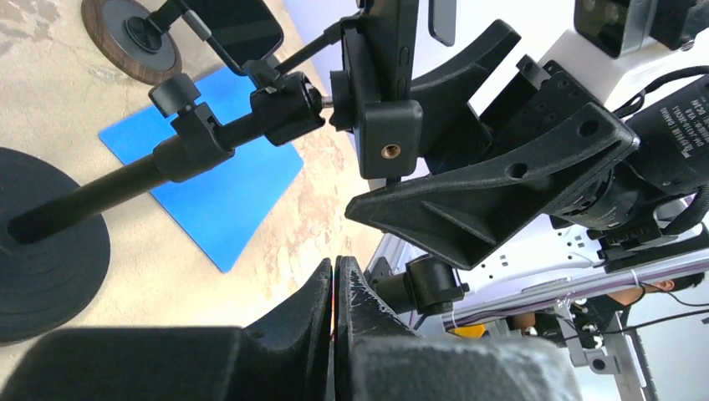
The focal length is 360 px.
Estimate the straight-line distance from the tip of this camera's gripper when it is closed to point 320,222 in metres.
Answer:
0.398

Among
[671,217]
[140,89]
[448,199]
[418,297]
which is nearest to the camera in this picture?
[448,199]

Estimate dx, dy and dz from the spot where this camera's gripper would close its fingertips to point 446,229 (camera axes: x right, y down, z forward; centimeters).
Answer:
(5.4, -1.1, 4.4)

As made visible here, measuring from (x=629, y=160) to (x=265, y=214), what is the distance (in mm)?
349

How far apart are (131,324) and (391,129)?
24.1cm

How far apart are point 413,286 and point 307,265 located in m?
0.172

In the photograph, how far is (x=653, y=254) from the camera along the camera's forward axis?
464 mm

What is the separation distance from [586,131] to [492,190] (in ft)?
0.156

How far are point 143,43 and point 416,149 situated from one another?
1.075 feet

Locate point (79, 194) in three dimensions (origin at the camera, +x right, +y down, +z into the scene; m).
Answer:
(-0.145, -0.005, 0.184)

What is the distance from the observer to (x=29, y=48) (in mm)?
259

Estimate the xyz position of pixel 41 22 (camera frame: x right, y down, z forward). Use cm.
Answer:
(-24.3, -13.8, 27.3)

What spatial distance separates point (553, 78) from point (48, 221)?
27.9 centimetres

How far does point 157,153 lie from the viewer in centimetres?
16.7

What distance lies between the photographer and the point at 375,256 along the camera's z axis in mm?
677

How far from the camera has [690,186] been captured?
0.694 ft

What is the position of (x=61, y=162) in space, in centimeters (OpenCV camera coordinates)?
(-21.1, -2.9, 25.1)

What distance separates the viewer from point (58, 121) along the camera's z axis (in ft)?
0.846

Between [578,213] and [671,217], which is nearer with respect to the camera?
[578,213]

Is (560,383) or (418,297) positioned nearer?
(560,383)

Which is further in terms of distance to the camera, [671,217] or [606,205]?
[671,217]

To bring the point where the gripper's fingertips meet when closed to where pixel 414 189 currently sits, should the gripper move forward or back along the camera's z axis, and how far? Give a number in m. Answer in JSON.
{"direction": "forward", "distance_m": 0.020}

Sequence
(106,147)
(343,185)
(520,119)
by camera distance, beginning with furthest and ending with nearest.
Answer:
(343,185) > (106,147) > (520,119)

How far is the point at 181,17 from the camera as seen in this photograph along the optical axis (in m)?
0.415

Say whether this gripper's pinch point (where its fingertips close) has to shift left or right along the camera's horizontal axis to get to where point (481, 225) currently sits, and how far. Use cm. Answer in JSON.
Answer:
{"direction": "right", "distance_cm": 7.1}

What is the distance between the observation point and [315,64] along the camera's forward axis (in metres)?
0.789

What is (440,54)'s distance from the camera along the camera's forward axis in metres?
0.718
